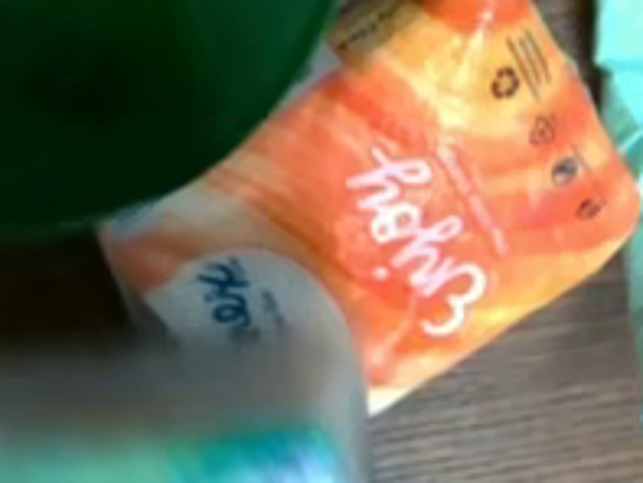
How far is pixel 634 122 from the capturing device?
0.576 feet

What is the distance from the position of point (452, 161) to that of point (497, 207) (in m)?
0.01

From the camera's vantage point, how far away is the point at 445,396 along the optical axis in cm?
20.9

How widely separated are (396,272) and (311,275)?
13mm

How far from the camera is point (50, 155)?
102 mm

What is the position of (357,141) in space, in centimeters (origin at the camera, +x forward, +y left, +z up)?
(16.3, -0.5, 1.5)

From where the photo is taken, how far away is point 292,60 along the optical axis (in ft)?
0.34

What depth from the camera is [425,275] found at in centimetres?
16.9

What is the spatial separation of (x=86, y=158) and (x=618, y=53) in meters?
0.10

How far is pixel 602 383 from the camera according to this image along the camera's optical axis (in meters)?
0.21

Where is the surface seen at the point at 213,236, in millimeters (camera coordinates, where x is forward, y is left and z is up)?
(166, 17, 1)

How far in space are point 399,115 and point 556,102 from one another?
24mm

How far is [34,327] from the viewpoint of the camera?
0.634 feet

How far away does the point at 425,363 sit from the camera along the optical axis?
17.4 cm

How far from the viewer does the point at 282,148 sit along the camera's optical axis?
0.16 meters

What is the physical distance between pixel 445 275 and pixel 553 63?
35mm

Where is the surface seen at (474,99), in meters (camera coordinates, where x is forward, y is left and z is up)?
(0.165, -0.022, 0.021)

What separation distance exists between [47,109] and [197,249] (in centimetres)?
6.7
